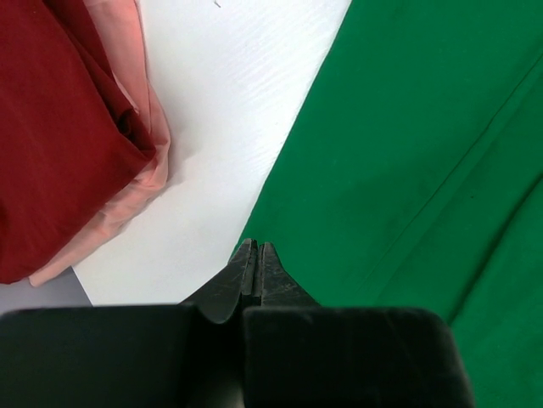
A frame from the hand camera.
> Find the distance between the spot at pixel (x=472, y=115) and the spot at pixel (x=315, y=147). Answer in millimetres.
97 millimetres
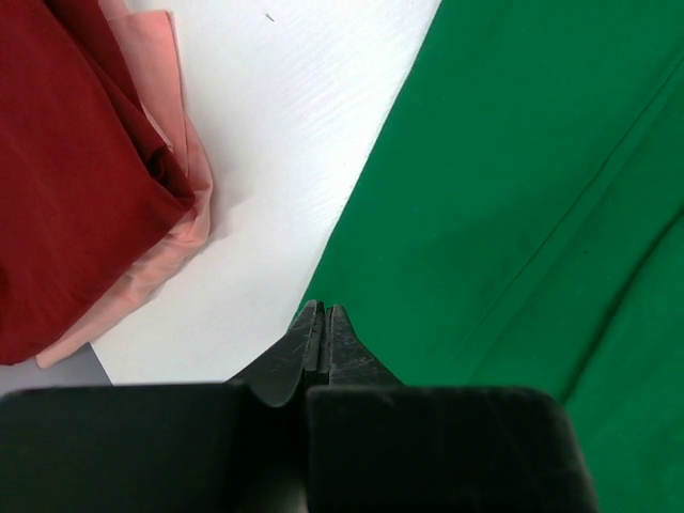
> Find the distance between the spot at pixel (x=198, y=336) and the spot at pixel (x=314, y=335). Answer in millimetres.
235 millimetres
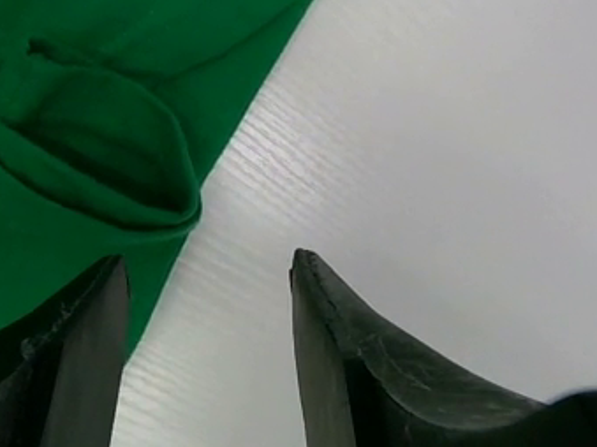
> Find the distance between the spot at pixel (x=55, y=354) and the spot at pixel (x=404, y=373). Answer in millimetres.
44 millimetres
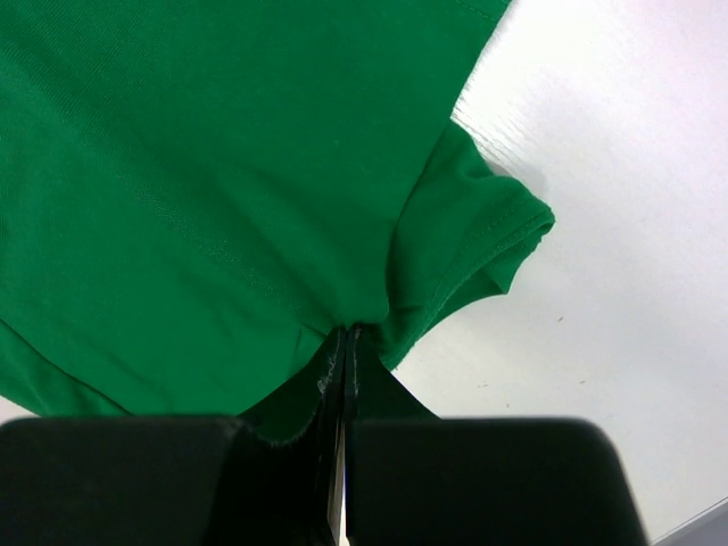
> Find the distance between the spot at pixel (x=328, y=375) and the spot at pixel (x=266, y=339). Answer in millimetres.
106 millimetres
